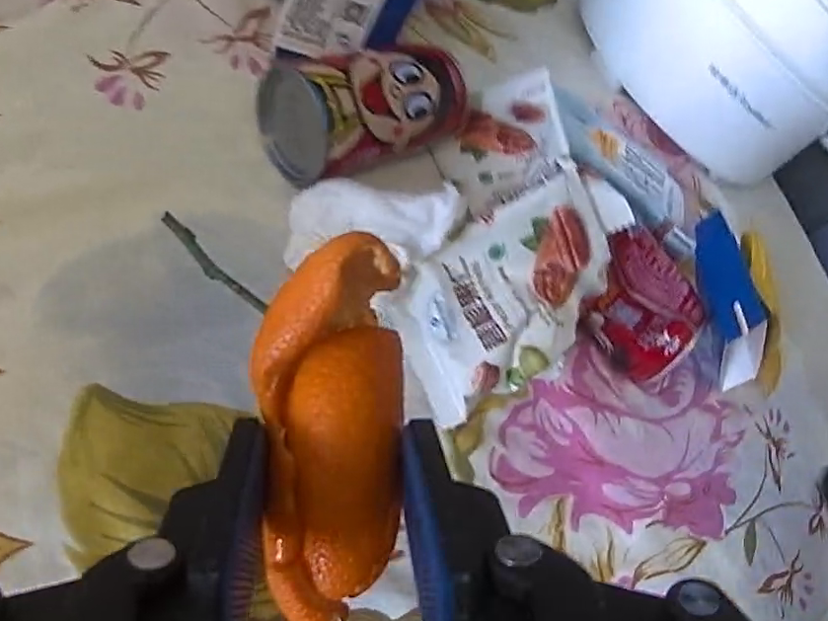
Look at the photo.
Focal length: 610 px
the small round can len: 9 cm.
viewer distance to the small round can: 23 cm.
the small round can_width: 5 cm.
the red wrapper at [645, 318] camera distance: 25 cm.
